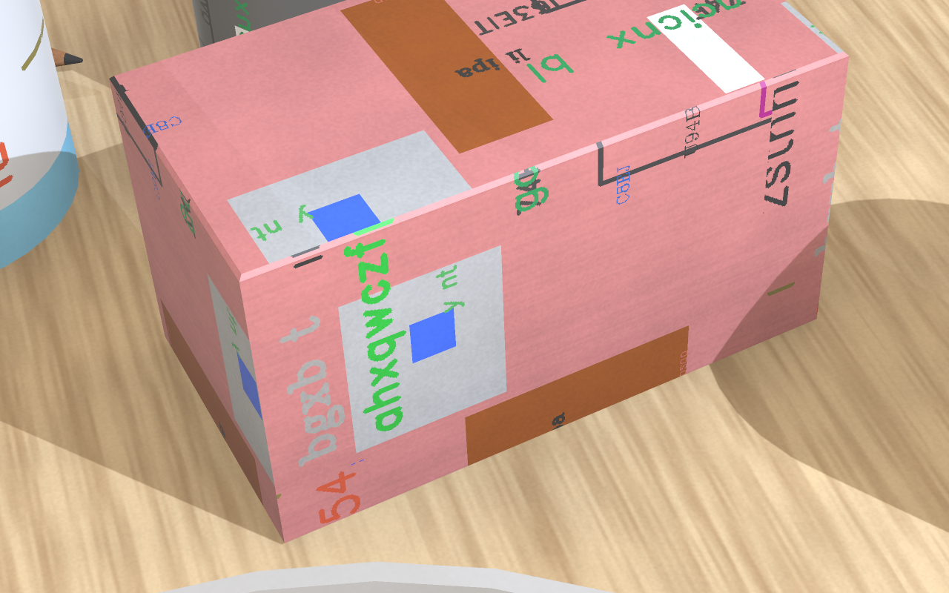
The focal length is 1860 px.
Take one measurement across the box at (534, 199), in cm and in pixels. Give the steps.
Real size ≈ 14.4 cm
Endpoints: (161, 321), (843, 99)
Size in the image = √((843 - 161)² + (321 - 99)²) = 717 px
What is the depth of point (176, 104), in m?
0.339
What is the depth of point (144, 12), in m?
0.482
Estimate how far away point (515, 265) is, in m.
0.335
